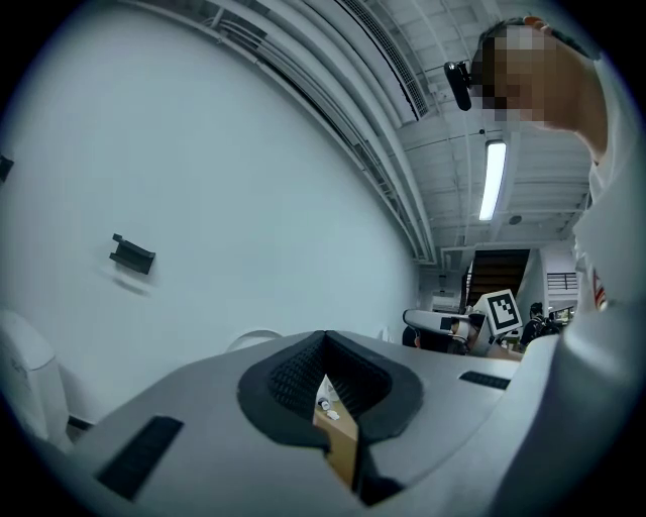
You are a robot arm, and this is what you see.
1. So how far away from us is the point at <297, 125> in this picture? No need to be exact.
Approx. 980 mm.
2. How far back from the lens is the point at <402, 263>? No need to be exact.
Approx. 2479 mm.
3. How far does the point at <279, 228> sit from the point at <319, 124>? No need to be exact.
Approx. 1144 mm.
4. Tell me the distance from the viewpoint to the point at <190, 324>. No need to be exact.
Approx. 515 mm.
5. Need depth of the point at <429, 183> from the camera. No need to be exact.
Approx. 1743 mm.
